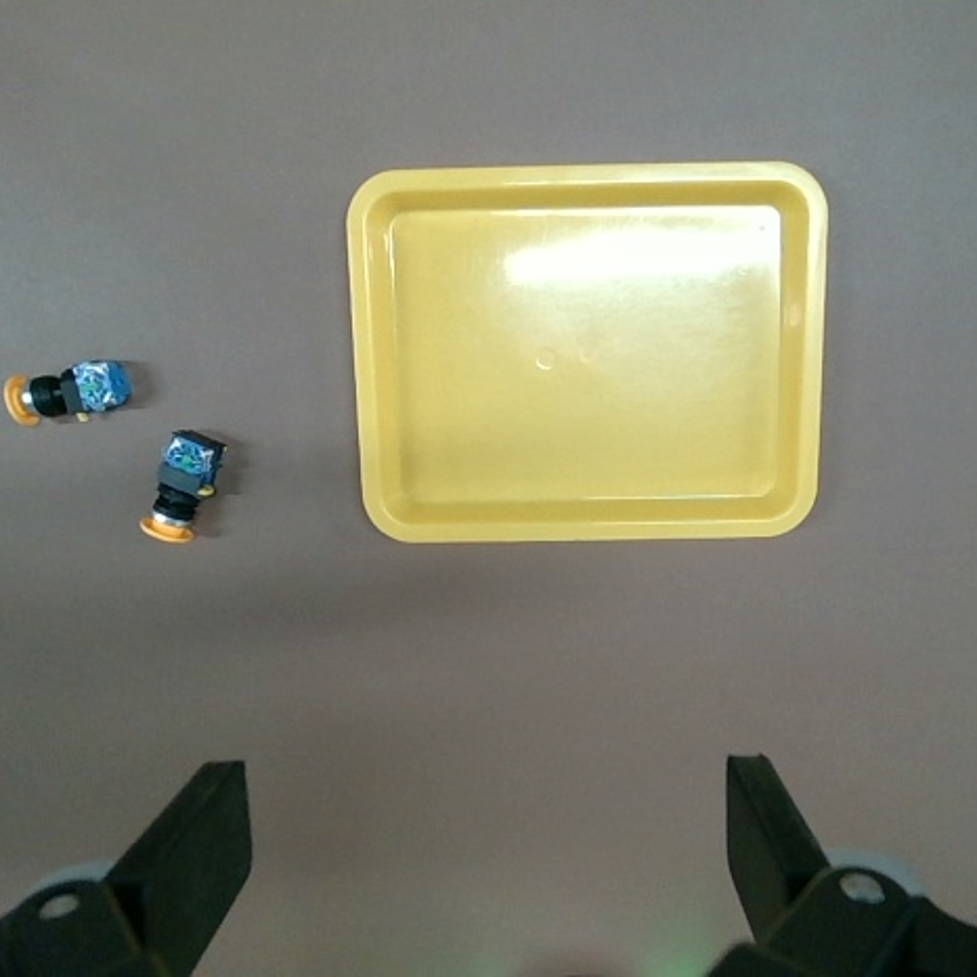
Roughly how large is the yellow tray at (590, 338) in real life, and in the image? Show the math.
True size ≈ 32.9 cm
Edges: (355, 356), (820, 348)
Apparent size = √((820 − 355)² + (356 − 348)²) = 465 px
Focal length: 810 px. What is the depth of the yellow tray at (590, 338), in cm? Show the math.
Distance from the camera = focal length × true size ÷ apparent size = 810 × 32.9 ÷ 465 = 57.3 cm
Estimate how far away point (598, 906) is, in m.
0.68
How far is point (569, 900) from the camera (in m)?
0.68
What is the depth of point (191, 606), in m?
0.64
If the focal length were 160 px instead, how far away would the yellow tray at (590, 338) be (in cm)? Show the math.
Distance from the camera = focal length × true size ÷ apparent size = 160 × 32.9 ÷ 465 = 11.3 cm
